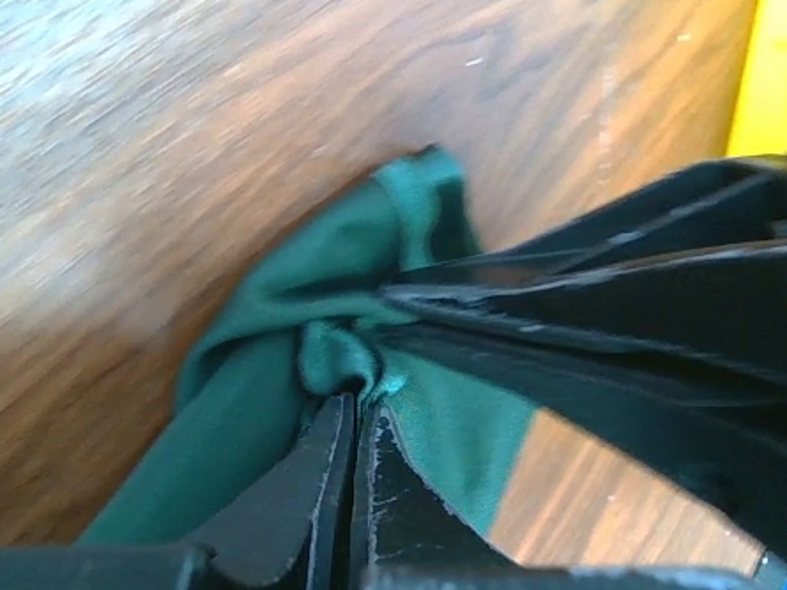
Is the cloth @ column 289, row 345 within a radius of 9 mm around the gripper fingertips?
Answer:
no
